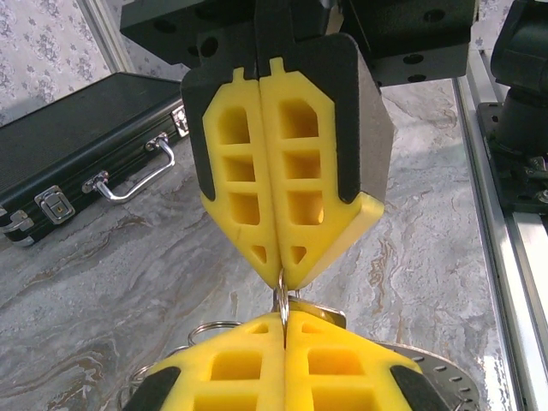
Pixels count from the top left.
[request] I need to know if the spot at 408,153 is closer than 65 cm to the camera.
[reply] Yes.
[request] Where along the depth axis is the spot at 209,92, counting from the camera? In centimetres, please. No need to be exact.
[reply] 9
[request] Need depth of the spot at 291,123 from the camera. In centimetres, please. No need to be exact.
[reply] 9
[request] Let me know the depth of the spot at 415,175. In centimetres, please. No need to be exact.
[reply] 37
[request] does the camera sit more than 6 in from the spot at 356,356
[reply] No.
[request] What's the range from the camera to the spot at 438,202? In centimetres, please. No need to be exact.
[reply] 33
